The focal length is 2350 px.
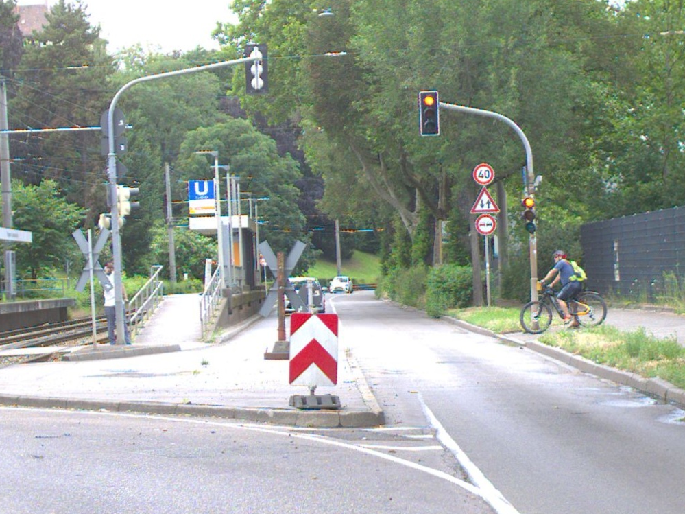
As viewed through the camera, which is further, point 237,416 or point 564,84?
point 564,84

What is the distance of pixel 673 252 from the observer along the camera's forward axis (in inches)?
2458

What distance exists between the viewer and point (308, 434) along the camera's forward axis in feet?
73.7

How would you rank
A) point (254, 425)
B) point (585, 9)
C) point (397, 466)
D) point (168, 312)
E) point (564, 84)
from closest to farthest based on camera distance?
point (397, 466) → point (254, 425) → point (168, 312) → point (564, 84) → point (585, 9)

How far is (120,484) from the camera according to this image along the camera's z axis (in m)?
17.1

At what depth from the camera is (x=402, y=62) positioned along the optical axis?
6925cm

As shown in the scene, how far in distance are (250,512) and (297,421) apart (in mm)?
8830

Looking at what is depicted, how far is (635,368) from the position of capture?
34698 millimetres

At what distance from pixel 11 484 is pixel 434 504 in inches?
133

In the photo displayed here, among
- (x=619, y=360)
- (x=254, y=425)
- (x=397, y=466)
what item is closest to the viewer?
(x=397, y=466)

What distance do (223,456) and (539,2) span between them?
50.7 m

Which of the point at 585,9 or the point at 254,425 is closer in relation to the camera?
the point at 254,425

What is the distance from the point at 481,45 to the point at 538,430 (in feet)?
148

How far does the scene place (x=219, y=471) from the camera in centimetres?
1848

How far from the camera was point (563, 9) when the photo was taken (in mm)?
68938

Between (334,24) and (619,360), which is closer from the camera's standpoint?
(619,360)

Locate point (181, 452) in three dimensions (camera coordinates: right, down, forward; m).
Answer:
(-1.38, 1.66, 20.08)

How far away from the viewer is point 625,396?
2974 cm

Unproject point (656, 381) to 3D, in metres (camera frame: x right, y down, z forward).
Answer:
(4.17, 1.64, 31.26)

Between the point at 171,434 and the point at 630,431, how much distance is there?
4620 millimetres

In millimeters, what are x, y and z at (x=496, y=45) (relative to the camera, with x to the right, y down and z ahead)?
(4500, -6118, 68714)

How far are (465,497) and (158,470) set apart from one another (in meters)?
3.22

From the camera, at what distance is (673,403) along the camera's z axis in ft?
92.4
